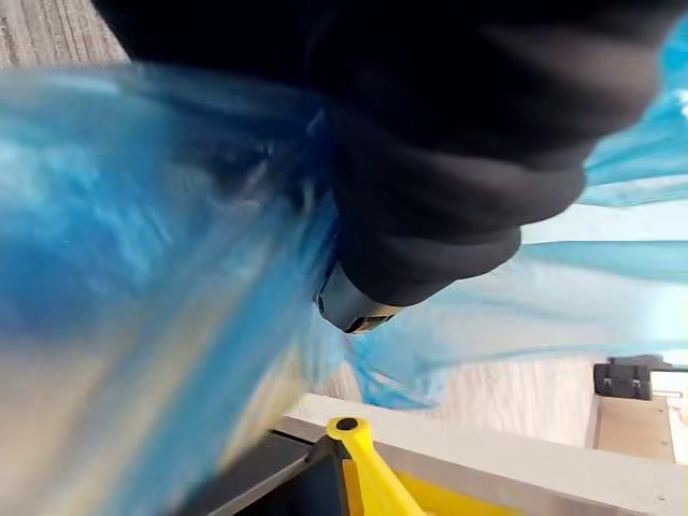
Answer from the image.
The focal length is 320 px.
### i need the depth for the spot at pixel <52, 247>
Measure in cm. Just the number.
11.3

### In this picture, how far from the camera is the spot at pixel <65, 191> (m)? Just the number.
0.130

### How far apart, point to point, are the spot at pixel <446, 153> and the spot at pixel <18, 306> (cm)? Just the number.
14.9

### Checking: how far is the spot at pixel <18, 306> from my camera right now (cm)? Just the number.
11.3

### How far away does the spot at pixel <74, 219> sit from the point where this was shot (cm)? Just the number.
13.0

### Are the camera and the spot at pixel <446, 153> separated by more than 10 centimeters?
No.

